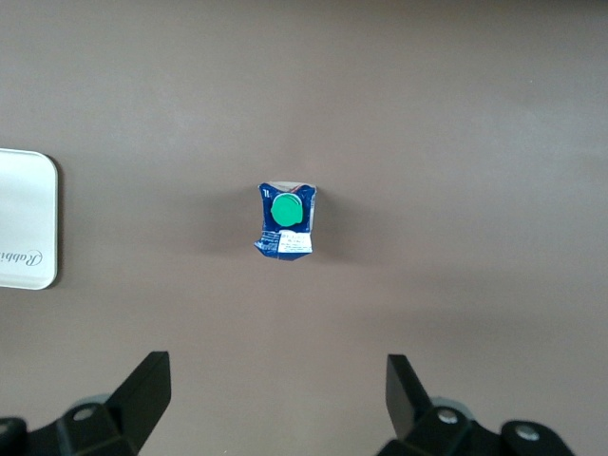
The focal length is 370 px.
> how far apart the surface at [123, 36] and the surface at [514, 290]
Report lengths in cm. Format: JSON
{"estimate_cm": 72.4}
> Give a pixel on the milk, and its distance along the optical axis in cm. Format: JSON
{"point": [284, 220], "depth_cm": 37.9}
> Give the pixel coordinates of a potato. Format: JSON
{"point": null}
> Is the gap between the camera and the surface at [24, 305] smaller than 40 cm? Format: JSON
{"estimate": false}
